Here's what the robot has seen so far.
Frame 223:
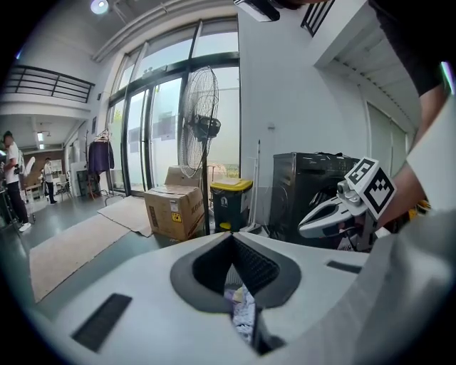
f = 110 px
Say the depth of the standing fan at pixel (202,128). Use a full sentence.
The image puts the standing fan at pixel (202,128) at a depth of 68.4 cm.
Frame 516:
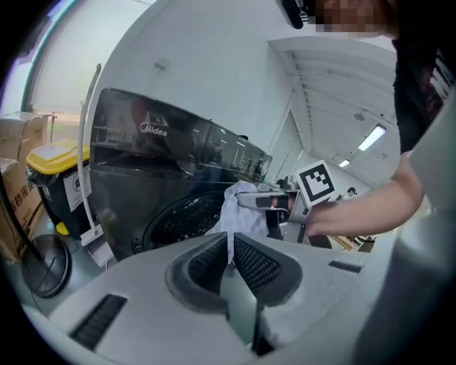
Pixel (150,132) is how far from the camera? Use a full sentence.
In camera coordinates, pixel (150,132) has a depth of 13.8 cm.
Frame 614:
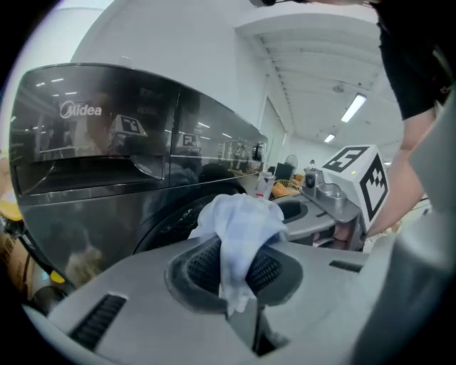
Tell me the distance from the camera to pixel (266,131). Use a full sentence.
In this image, the depth of pixel (266,131) is roughly 255.7 cm.
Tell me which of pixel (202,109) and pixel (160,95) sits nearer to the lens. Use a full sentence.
Of pixel (160,95) and pixel (202,109), the one nearer the lens is pixel (160,95).
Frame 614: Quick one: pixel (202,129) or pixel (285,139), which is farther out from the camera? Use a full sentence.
Seen from the camera, of pixel (285,139) and pixel (202,129) the further one is pixel (285,139).
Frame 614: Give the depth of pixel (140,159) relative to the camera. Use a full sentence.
Pixel (140,159) lies at roughly 9.2 cm from the camera.
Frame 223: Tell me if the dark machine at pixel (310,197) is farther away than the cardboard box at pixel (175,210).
no
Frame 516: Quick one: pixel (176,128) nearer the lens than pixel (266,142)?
yes
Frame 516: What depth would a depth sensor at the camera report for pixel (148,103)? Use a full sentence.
The distance between the lens and pixel (148,103) is 11.7 cm.
